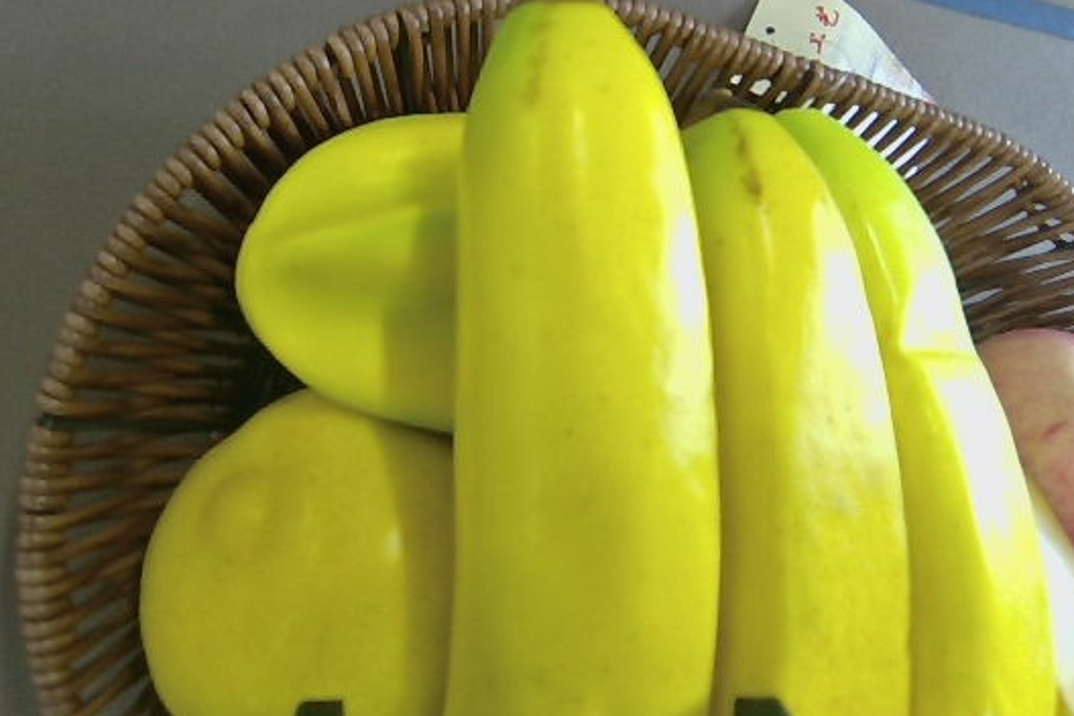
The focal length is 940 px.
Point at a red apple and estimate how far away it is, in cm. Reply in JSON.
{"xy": [1044, 369], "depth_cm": 23.0}
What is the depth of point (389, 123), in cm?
20.1
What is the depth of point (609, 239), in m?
0.140
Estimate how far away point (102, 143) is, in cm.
22.4
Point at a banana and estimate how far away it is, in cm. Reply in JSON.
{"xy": [586, 511], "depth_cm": 13.4}
